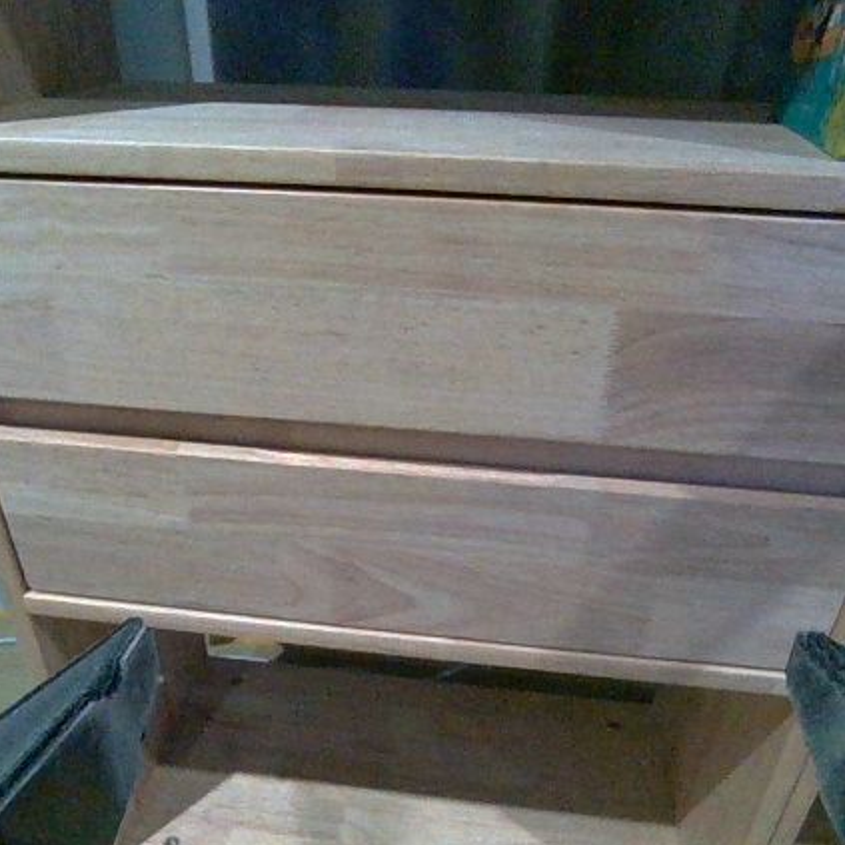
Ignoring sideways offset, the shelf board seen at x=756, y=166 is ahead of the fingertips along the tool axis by 32.3 cm.
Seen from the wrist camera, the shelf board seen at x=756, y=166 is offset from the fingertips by 16.1 cm to the right.
